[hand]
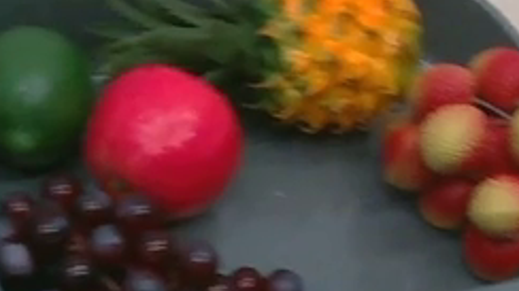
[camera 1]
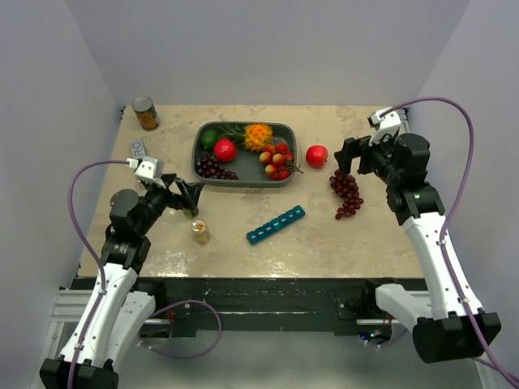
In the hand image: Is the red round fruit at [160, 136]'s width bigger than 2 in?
Yep
